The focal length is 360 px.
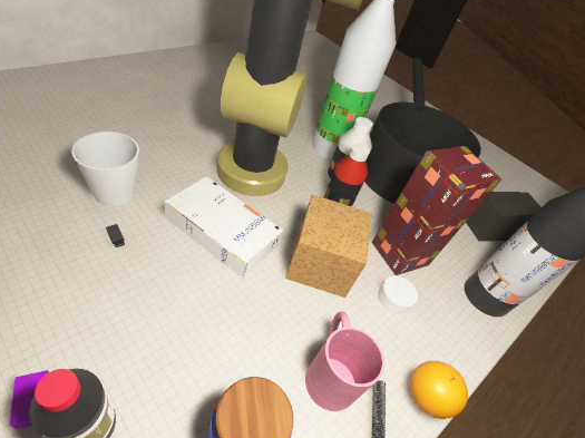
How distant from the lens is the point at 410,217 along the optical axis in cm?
54.7

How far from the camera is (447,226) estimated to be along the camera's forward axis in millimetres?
535

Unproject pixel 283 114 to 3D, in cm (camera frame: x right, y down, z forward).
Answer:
(-1.4, -15.3, 54.1)

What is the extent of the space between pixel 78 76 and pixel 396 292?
79.4cm

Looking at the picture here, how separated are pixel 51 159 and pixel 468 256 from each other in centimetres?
74.7

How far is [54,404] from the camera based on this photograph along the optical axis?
0.27m

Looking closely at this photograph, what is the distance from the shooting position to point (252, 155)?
2.028 feet

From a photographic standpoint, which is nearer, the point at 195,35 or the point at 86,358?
the point at 86,358

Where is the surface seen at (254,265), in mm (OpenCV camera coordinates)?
(-57, 71, 543)

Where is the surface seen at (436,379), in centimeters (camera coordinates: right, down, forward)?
(16.7, 18.7, 42.7)

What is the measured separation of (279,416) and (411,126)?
26.60 inches

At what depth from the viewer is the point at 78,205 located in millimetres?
554

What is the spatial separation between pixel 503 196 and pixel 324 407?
509 millimetres

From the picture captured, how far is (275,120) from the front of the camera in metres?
0.55

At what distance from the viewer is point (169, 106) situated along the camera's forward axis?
78.8 cm

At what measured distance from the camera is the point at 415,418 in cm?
44.7

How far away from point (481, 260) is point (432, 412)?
33.6 cm

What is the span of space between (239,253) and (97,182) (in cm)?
23.2

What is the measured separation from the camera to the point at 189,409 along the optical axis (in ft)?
1.30
